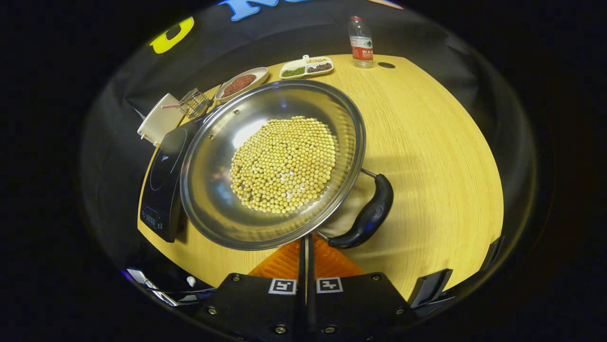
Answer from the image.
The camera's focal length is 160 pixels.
depth of the point at <328, 280>
Give it in cm. No need to be exact.
Answer:
roughly 6 centimeters
Please tell me the depth of the divided dish seen at <306, 67> as seen from the camera. Give it in cm. No need to be exact.
Answer:
roughly 35 centimeters
Give an estimate of the distance between the divided dish seen at <306, 67> and the steel pot seen at <213, 199>. Give it in cm. No need to be exact.
Answer:
roughly 46 centimeters
Depth estimate for the wooden table seen at <426, 142>, please. Give it in cm. No need to be exact.
Answer:
roughly 20 centimeters
Work out how far the wooden table seen at <426, 142> is from the point at <357, 101>. Give it in cm. No need to be exact.
Answer:
roughly 17 centimeters
dist the point at <262, 270> to the point at <212, 234>, in cm? No need to be exact.
Answer:
roughly 9 centimeters
What depth does the camera see the point at <212, 234> at, in cm? No need to be exact.
Answer:
roughly 13 centimeters
distance from camera to the point at <386, 266>, in cm? No need to be exact.
Answer:
roughly 15 centimeters
